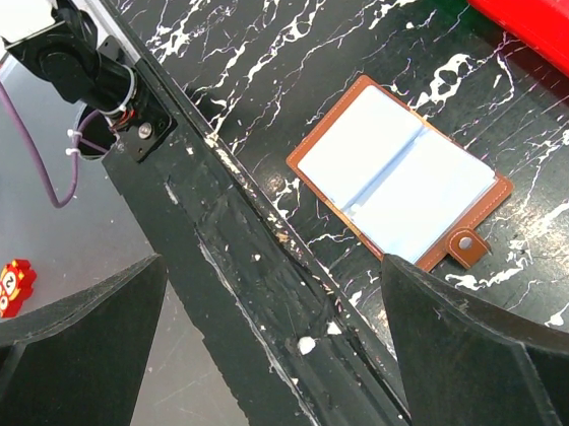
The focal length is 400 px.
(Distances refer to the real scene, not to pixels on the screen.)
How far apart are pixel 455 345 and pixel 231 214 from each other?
323mm

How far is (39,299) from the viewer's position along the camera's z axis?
0.510 meters

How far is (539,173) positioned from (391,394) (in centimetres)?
19.3

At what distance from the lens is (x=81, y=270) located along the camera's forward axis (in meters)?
0.481

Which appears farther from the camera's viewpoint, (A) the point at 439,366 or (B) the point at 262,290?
(B) the point at 262,290

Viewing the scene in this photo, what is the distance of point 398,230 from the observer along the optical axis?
0.305 m

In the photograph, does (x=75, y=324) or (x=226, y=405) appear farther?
(x=226, y=405)

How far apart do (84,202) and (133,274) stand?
43.9 cm

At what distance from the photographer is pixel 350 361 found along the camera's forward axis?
0.321 metres

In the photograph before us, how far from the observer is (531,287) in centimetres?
27.2

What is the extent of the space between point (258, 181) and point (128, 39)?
30.2 centimetres

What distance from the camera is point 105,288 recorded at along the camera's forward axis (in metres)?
0.105

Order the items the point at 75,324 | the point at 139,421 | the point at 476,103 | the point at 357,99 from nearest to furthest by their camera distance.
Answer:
the point at 75,324 → the point at 476,103 → the point at 357,99 → the point at 139,421

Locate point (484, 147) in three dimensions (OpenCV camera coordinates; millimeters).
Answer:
(150, -49, 301)

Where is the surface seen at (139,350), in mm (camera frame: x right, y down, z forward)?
(-45, 42, 121)

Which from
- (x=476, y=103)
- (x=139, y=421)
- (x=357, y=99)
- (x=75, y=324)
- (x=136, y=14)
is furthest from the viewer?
(x=136, y=14)

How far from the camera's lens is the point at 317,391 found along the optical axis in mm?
327

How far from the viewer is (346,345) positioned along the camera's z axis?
325 millimetres

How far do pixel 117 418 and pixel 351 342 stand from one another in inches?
9.68

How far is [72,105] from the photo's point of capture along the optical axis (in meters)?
0.554

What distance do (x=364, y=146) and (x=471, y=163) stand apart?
84 mm

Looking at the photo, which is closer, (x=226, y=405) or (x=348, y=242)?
(x=348, y=242)

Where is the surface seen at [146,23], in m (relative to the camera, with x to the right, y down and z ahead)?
(-0.178, -0.245, 0.508)
